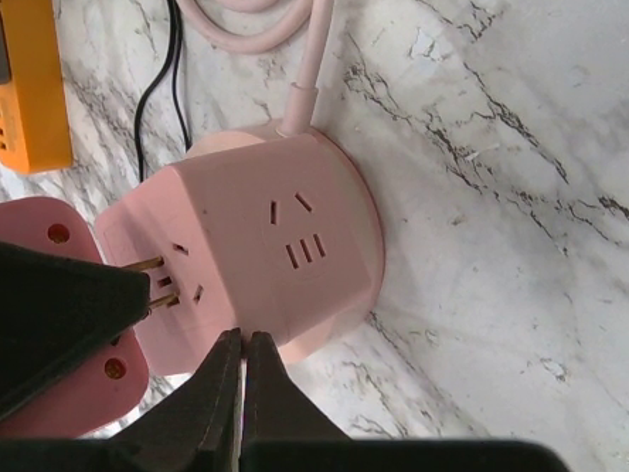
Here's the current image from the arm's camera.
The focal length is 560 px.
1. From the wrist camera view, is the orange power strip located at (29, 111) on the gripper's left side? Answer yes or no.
Yes.
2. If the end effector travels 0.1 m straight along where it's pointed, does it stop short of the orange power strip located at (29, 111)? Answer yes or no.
Yes.
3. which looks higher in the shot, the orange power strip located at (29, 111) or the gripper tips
The orange power strip located at (29, 111).
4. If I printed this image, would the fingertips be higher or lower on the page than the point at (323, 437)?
Higher.
